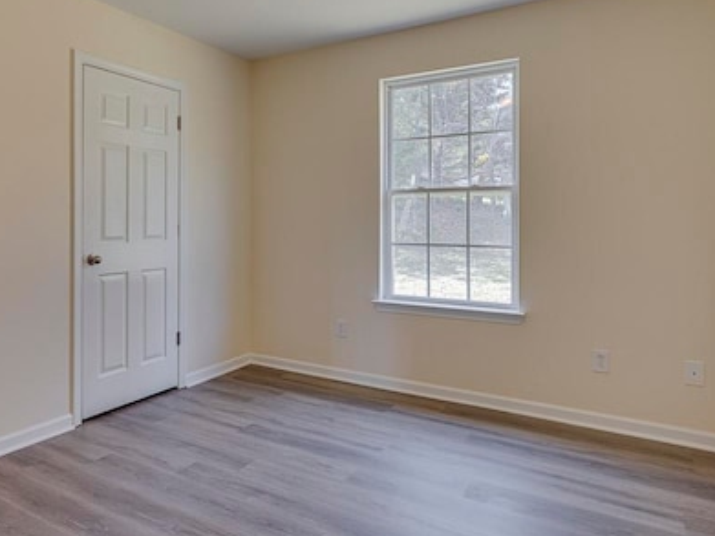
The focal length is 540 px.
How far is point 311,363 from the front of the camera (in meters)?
4.12

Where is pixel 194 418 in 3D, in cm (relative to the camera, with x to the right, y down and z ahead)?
(-97, 88, 313)

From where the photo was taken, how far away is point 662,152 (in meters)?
3.06

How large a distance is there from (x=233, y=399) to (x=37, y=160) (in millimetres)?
1879

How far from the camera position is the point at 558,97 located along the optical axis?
3.25 m

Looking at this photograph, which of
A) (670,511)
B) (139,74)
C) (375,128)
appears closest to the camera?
(670,511)

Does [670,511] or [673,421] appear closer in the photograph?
[670,511]

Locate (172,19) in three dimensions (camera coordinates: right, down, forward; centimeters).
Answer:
(-117, -157, 319)

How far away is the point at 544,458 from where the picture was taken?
9.41ft

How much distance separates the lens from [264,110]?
4168 millimetres

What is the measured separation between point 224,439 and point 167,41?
8.29 feet

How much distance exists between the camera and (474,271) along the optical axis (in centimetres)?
359

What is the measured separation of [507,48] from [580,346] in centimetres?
177

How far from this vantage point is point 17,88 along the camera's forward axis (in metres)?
2.45

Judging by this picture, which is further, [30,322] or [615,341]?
[615,341]

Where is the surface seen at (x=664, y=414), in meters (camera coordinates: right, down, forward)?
(1.55, 0.74, 3.17)

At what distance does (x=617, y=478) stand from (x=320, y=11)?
287 centimetres

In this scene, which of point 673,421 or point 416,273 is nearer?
point 673,421

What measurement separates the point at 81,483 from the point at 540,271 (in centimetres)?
267

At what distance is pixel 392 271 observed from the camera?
3.87 m

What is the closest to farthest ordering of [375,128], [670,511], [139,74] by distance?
1. [670,511]
2. [139,74]
3. [375,128]

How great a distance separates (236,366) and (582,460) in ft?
7.90

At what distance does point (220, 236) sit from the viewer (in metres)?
3.99
